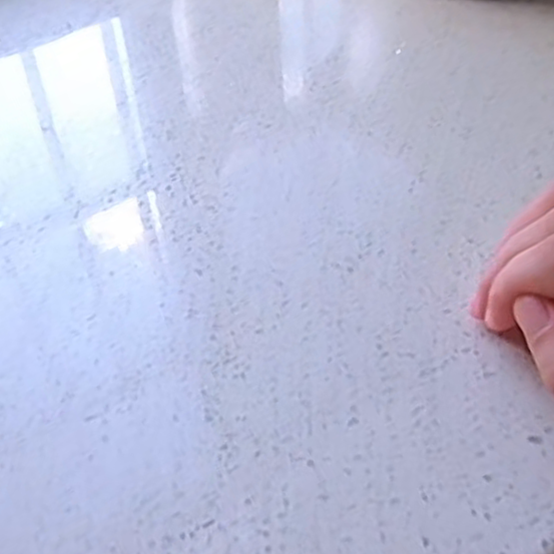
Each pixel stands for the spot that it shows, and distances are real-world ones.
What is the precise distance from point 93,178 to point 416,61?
0.193 meters

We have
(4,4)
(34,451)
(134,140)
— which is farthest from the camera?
(4,4)

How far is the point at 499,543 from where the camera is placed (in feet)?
0.665

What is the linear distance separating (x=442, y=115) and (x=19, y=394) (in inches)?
9.34

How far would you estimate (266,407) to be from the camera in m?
0.240

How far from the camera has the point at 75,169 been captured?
1.156 feet

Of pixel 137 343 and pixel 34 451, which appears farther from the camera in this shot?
pixel 137 343

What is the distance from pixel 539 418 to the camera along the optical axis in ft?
0.758

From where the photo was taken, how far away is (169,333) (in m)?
0.267

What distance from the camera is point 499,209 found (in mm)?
308

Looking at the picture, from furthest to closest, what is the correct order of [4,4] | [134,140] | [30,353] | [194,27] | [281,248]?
[4,4], [194,27], [134,140], [281,248], [30,353]

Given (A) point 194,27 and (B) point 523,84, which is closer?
(B) point 523,84

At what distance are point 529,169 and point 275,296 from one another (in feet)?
0.452

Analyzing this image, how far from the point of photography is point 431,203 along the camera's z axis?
31.4cm

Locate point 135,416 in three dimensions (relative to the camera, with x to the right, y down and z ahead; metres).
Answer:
(-0.046, 0.045, 0.240)

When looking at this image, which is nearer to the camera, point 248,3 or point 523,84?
point 523,84

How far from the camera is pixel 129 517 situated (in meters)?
0.213

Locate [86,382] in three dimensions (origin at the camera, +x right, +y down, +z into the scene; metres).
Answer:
(-0.065, 0.036, 0.252)

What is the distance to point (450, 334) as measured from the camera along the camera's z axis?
25.9 cm

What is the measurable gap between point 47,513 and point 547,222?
0.570 feet

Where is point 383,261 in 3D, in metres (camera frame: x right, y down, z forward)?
(0.042, -0.006, 0.290)

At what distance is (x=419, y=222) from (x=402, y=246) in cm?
1.7

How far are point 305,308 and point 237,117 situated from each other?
0.475 feet
